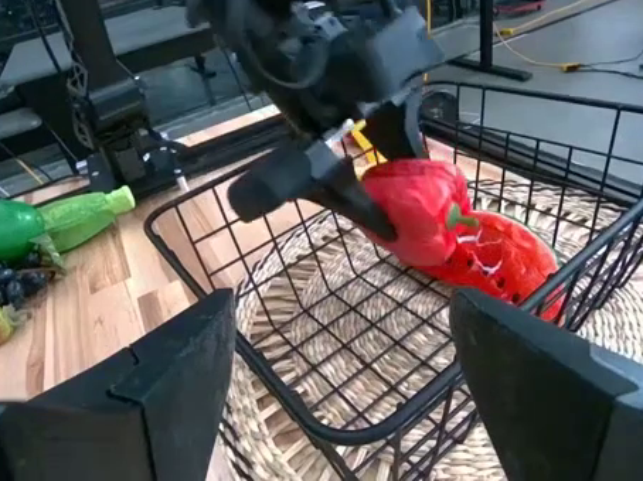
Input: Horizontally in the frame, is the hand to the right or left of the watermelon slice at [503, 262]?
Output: left
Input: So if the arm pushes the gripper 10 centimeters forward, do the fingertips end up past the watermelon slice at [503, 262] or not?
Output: Nope
